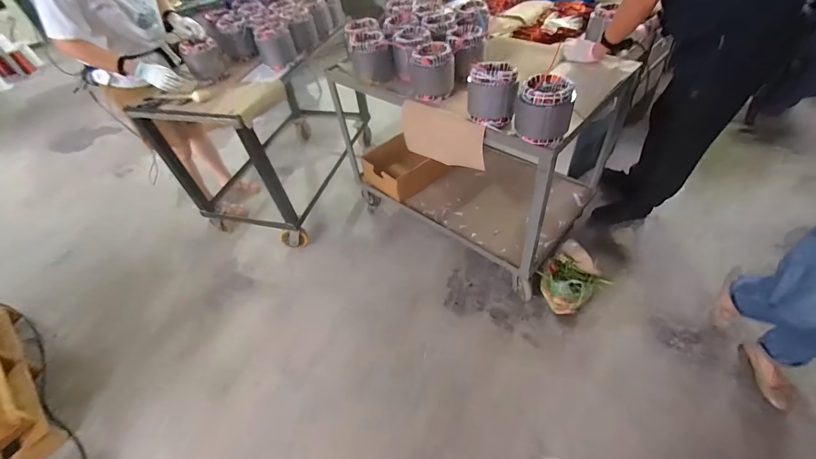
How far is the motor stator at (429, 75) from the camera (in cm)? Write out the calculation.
Endpoints: (432, 41), (432, 101)
True size: about 21.8 cm
Size in pixels = 101 - 41 = 60 px
Focal length: about 360 px
Depth = focal length * true size / size in pixels = 360 * 21.8 / 60 = 130.8 cm
